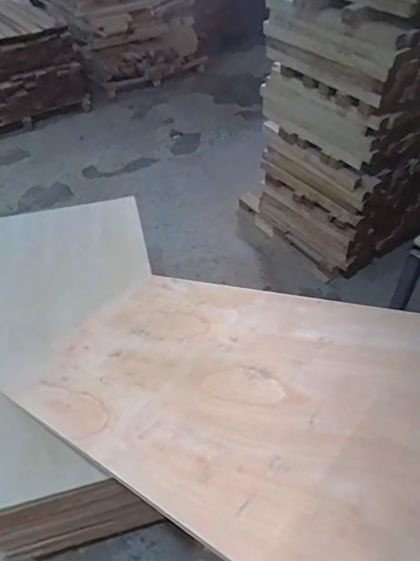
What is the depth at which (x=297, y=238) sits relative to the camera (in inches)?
99.66

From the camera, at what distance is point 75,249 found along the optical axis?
1.92 meters

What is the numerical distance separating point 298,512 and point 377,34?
1.60 meters

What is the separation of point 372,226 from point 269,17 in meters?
1.07

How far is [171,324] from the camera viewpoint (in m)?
1.30

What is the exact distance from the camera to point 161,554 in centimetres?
150.1

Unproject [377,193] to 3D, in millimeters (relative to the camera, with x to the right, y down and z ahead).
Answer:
(758, -393, 2016)

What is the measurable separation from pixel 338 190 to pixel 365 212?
0.545 ft

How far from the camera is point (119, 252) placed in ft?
6.40

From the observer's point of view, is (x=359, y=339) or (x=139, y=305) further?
(x=139, y=305)

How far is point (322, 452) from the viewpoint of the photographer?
730 millimetres

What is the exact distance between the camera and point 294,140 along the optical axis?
7.072 ft

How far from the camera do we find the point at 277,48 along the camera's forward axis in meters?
1.98

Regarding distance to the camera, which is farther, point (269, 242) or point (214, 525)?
point (269, 242)

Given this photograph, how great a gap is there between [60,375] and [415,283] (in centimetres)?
103.7

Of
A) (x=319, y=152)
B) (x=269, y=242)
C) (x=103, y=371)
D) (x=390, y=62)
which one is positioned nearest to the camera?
(x=103, y=371)

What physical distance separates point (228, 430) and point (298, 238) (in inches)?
71.79

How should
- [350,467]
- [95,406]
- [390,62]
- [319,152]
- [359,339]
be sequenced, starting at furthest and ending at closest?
[319,152] → [390,62] → [95,406] → [359,339] → [350,467]

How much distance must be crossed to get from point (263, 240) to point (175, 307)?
1.44 m

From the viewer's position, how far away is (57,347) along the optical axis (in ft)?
4.76

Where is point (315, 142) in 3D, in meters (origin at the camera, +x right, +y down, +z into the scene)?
(0.478, -0.622, 2.050)

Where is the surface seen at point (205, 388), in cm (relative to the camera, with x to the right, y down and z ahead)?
(-0.9, 23.2, 97.7)

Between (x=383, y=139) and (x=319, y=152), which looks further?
(x=319, y=152)
